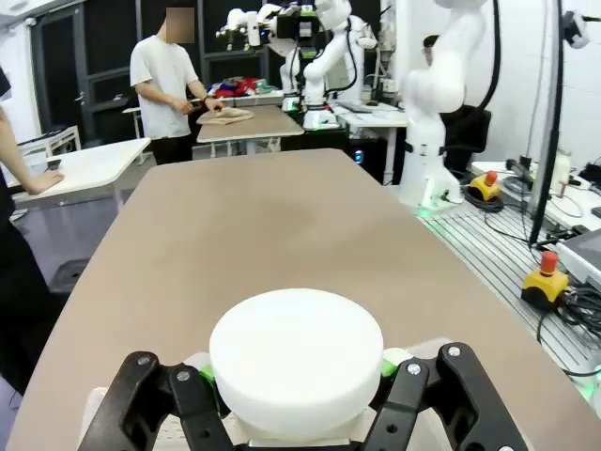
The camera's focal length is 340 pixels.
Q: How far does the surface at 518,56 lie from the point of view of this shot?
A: roughly 222 centimetres
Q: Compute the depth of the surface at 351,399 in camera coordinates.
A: roughly 10 centimetres
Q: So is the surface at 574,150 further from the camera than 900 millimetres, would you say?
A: yes
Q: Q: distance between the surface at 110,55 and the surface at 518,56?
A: roughly 507 centimetres
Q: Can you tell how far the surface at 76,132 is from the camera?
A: roughly 351 centimetres
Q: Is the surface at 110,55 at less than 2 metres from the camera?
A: no
